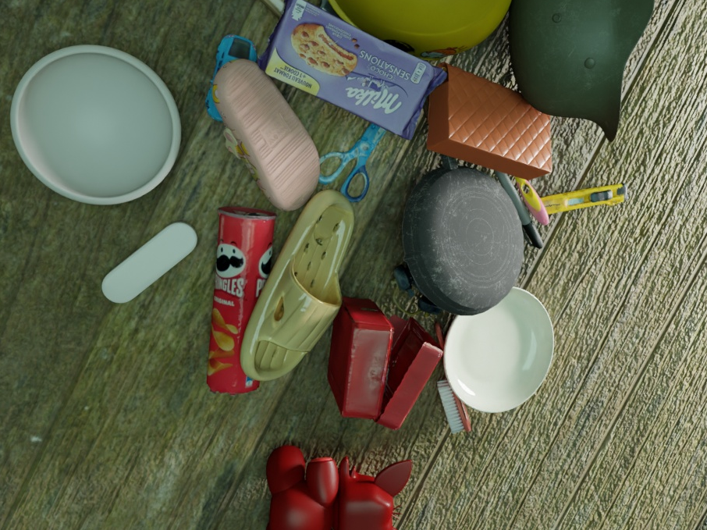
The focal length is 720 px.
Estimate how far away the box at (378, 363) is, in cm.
92.7
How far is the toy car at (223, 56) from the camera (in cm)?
87.2
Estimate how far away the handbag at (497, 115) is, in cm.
92.5
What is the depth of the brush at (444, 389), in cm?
103.0
